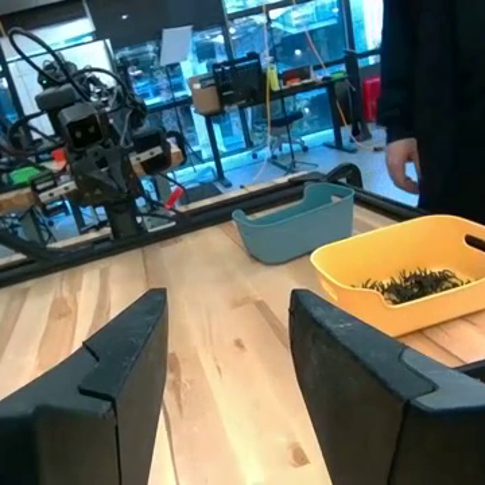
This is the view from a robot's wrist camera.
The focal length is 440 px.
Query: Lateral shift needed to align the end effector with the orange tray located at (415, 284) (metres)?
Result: Estimate: 0.201 metres to the right.
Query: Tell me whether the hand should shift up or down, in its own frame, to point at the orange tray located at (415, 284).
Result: Shift down.
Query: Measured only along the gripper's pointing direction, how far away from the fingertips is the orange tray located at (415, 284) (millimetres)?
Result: Roughly 289 millimetres.
